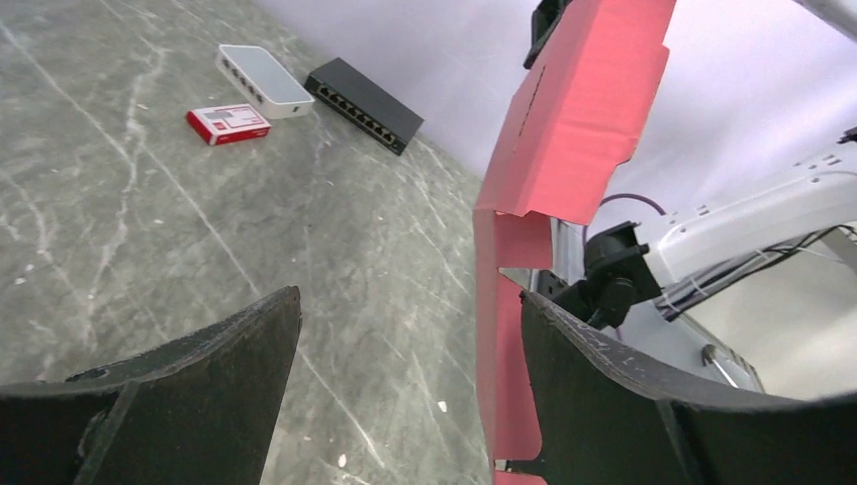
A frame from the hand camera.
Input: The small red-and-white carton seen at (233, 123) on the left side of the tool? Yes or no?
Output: yes
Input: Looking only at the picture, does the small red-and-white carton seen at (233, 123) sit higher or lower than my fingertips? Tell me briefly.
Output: In the picture, the small red-and-white carton seen at (233, 123) appears higher than the fingertips.
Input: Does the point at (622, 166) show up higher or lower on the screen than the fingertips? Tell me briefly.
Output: The point at (622, 166) is higher in the picture.
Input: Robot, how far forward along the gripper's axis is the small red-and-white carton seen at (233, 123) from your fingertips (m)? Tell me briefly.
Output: 0.286 metres.
